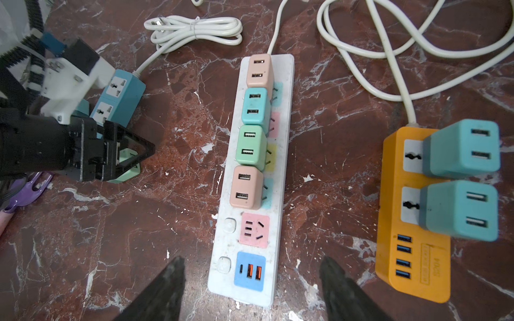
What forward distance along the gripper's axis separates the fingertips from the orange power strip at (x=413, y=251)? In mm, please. 58 millimetres.
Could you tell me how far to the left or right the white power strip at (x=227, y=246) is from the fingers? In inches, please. Left 1.0 inches.
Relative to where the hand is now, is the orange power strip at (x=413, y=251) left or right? Right.
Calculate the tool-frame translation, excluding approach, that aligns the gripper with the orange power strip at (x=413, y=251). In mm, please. Right 162 millimetres / down 66 millimetres.
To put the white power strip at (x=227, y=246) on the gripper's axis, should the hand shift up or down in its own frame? Down.
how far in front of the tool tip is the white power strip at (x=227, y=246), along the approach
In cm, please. 9.1 centimetres.
